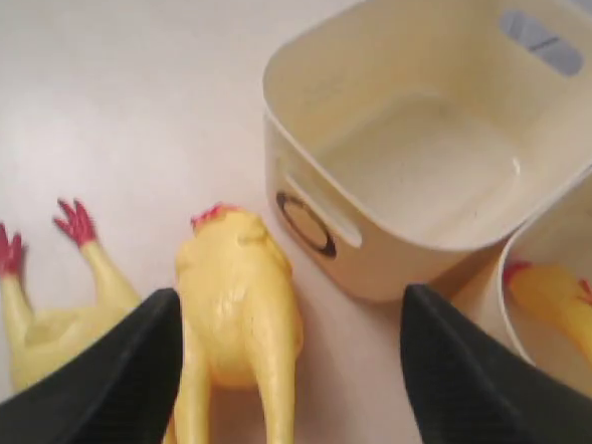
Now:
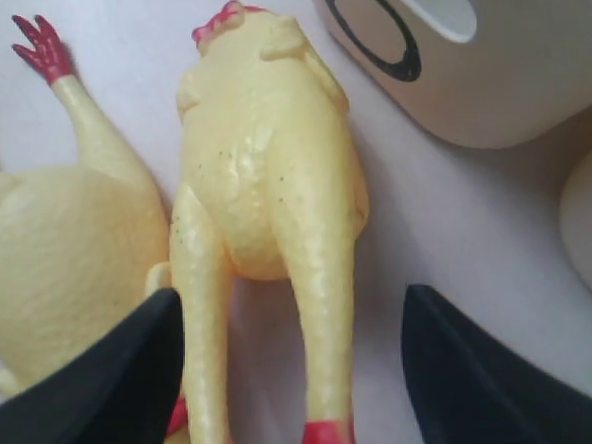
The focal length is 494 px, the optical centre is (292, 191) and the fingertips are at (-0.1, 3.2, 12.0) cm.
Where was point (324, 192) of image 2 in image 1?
[278, 327]
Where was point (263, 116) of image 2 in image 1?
[240, 278]
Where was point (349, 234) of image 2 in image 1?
[293, 354]
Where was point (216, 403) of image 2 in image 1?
out of view
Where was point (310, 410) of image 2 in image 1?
out of view
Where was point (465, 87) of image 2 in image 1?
[361, 268]
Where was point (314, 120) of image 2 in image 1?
[272, 282]
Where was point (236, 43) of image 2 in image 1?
[221, 230]
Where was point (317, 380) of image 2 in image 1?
[274, 436]
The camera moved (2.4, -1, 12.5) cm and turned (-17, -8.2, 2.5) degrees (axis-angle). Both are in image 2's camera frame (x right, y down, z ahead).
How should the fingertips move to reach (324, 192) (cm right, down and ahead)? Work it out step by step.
Match in image 1: (278, 327)
Lens distortion: small
Without the rotation = (278, 327) rotated by (17, 8.2, -2.5) degrees = (351, 176)
Disparity in x = 351 - 324 = 27 px
Pixels from centre = 351 - 292 = 59 px
Depth = (focal length * move right - pixels from centre * move ahead) / disparity = (494 * 2.4 - 59 * 12.5) / 27 = (1185.6 - 737.5) / 27 = 448.1 / 27 = 16.6 cm
Right of the camera = (x - centre x) * depth / focal length = (324 - 292) * 16.6 / 494 = 1.1 cm
Down from the camera = (y - centre y) * depth / focal length = (192 - 191) * 16.6 / 494 = 0.0 cm
From the fingertips = (right, down, depth) - fingertips = (1.1, 0.0, 16.6) - (-0.1, 3.2, 12.0) = (1.2, -3.2, 4.6) cm
If I closed now, would that point be between the fingertips? no
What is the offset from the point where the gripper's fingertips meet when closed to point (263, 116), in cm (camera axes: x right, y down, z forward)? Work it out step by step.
Match in image 1: (240, 278)
Lens distortion: small
Without the rotation = (240, 278) rotated by (17, 8.2, -2.5) degrees = (312, 131)
Disparity in x = 312 - 263 = 49 px
Pixels from centre = 312 - 292 = 20 px
Depth = (focal length * move right - pixels from centre * move ahead) / disparity = (494 * 2.4 - 20 * 12.5) / 49 = (1185.6 - 250) / 49 = 935.6 / 49 = 19.1 cm
Right of the camera = (x - centre x) * depth / focal length = (263 - 292) * 19.1 / 494 = -1.1 cm
Down from the camera = (y - centre y) * depth / focal length = (116 - 191) * 19.1 / 494 = -2.9 cm
From the fingertips = (right, down, depth) - fingertips = (-1.1, -2.9, 19.1) - (-0.1, 3.2, 12.0) = (-1.0, -6.1, 7.1) cm
If I closed now, would that point be between the fingertips? no
